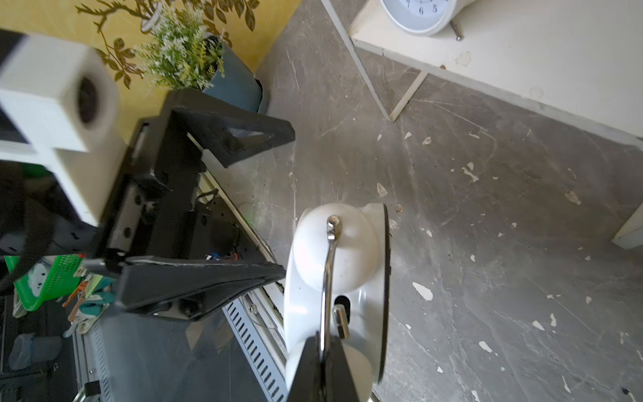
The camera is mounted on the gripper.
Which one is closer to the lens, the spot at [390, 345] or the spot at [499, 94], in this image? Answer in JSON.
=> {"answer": "spot at [499, 94]"}
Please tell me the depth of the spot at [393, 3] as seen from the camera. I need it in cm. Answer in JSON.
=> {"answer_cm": 21.9}
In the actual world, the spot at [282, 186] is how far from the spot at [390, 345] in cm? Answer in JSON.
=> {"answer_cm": 28.9}
